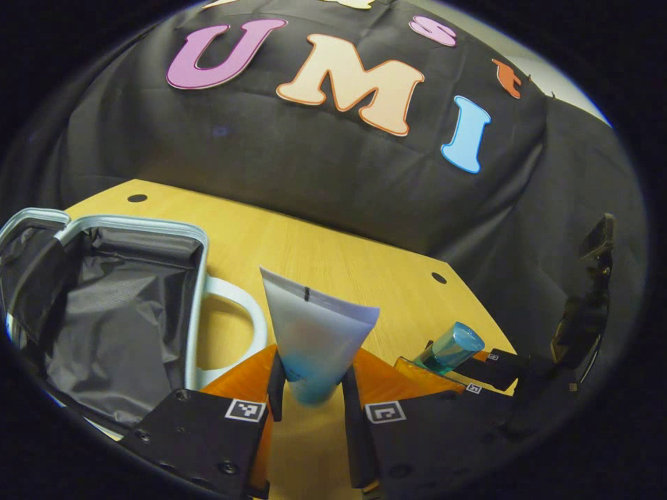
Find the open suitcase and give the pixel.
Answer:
(110, 319)

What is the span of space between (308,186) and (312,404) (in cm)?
52.3

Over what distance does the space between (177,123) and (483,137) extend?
89.2 centimetres

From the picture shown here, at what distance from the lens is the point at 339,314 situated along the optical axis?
0.255ft

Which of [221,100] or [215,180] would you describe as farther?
[215,180]

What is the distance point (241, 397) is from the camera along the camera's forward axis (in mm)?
68

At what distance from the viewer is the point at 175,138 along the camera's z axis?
41.0 centimetres

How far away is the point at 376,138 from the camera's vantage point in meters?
0.48

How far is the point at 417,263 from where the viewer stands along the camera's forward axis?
0.60 m

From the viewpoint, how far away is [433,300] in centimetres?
44.6

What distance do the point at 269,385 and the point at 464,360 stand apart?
166 mm

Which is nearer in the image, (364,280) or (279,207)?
(364,280)

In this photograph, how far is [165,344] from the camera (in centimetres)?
16.3

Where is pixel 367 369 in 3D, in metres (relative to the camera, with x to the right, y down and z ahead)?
(0.019, 0.072, 0.101)

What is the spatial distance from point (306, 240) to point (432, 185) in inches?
15.76

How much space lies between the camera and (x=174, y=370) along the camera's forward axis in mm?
145

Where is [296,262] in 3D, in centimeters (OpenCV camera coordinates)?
(-6.8, 2.5, 40.3)

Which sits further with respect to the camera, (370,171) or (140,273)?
(370,171)

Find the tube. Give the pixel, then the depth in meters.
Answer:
(315, 333), 0.082 meters
